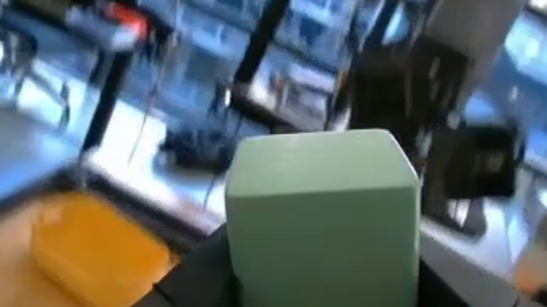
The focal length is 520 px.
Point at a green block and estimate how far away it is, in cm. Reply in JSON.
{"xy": [324, 186], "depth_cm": 7.9}
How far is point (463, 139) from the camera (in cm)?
39.0
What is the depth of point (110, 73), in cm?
230.9
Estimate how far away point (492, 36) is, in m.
1.28
